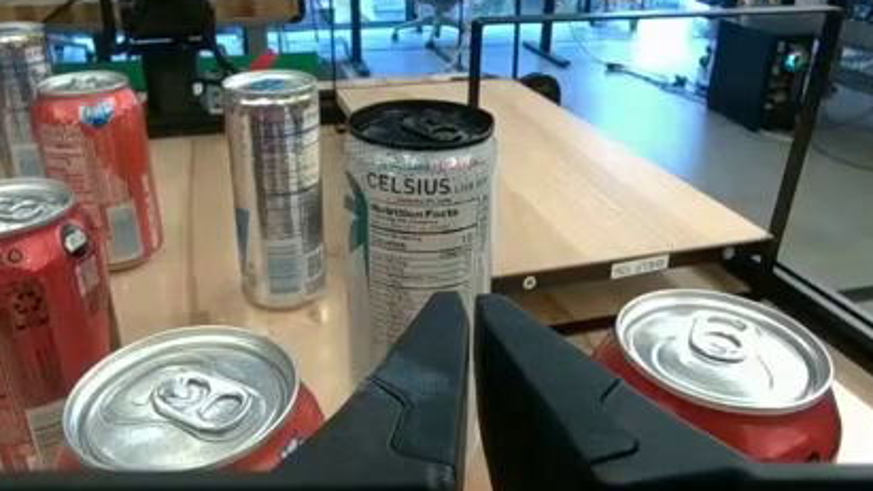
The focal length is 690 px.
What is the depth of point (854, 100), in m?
3.43
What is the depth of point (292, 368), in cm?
19.1
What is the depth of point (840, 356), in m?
0.38
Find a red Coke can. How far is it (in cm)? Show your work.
Location: (88, 107)
Opposite edges: (81, 74), (113, 266)
Size in the image = √((113 - 81)² + (266 - 74)²) = 195 px
Physical size ≈ 12.3 cm
Depth = focal length · physical size / size in the image = 690 · 12.3 / 195 = 43.5 cm
